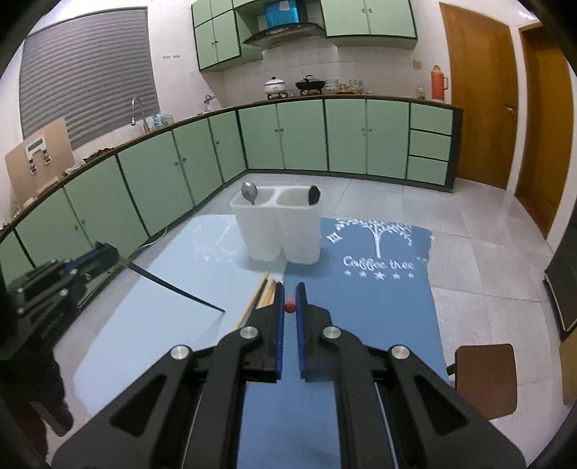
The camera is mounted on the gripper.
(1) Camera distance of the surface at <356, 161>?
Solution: 1.84 meters
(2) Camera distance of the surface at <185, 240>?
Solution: 0.51 meters
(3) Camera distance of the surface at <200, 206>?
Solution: 1.87 meters
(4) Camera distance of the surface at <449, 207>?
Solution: 1.39 meters
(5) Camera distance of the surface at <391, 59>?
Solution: 1.48 meters
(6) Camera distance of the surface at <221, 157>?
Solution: 1.96 meters
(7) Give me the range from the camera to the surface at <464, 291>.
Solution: 0.80 meters
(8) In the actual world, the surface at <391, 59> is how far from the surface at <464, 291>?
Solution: 2.13 meters
